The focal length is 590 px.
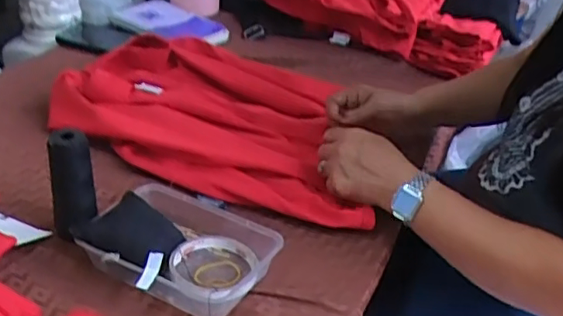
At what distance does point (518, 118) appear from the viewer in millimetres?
733

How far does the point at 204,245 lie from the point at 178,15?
0.624 metres

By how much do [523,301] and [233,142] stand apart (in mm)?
377

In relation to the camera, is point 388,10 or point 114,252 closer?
point 114,252

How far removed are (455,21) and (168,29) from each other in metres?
0.527

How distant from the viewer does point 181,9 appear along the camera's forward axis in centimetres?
110.4

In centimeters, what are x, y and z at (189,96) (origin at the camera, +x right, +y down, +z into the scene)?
(-12.7, -8.5, 80.8)

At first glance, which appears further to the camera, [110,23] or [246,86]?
[110,23]

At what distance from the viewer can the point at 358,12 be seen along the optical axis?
3.531ft

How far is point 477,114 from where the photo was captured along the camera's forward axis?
826 mm

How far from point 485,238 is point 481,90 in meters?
0.294

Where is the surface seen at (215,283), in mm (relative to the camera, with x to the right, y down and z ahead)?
(-62, 118, 551)

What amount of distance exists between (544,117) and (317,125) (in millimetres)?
296

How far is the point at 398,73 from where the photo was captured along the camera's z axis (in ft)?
3.523

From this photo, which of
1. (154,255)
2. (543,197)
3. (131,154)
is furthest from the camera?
(131,154)

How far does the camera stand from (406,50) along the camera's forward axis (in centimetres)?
106.0

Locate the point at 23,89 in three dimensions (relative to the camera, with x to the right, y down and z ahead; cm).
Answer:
(-38.1, -10.1, 86.7)

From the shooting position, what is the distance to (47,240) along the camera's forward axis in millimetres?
589

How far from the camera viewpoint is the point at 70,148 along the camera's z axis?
557 mm

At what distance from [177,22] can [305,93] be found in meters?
0.351

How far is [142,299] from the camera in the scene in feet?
1.768

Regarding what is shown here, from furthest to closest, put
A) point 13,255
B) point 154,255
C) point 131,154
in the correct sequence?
point 131,154 > point 13,255 > point 154,255

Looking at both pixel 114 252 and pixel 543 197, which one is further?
pixel 543 197
